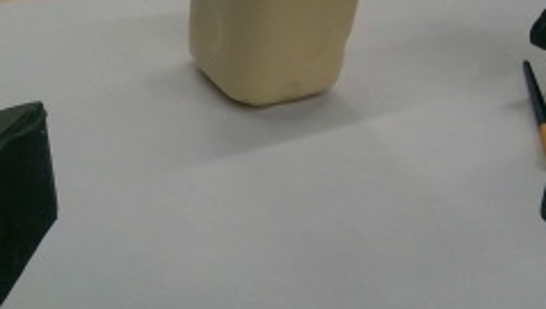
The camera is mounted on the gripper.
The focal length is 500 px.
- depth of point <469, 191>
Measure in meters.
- 0.272 meters
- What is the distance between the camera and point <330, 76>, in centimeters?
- 31.6 centimeters
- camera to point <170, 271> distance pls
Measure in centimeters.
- 20.3 centimeters
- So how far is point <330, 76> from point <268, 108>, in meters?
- 0.045 meters
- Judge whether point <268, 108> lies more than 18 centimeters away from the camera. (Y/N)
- Y
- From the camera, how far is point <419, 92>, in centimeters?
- 35.3 centimeters
